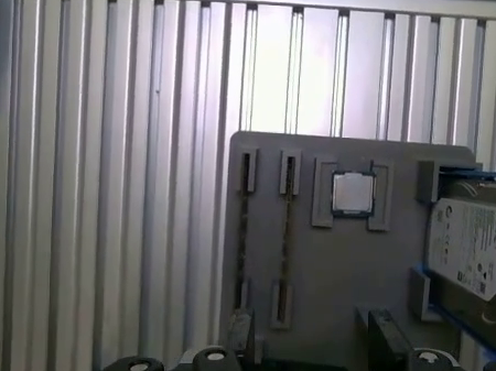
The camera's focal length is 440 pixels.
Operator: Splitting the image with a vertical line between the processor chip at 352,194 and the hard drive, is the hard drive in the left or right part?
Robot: right
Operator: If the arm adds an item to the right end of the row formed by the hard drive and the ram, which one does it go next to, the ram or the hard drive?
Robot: the hard drive
